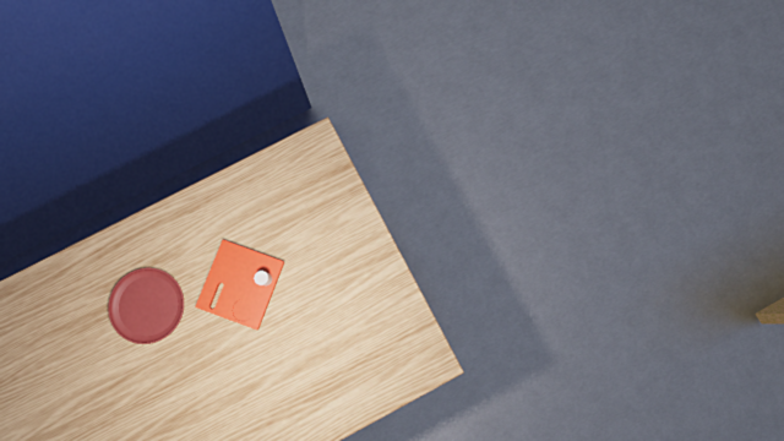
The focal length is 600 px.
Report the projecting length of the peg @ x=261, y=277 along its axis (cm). 4.2 cm
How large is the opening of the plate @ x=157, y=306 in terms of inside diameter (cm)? 13.7 cm
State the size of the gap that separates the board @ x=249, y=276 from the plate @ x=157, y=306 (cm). 2.1 cm
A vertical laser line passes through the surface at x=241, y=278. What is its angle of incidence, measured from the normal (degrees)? 0 deg
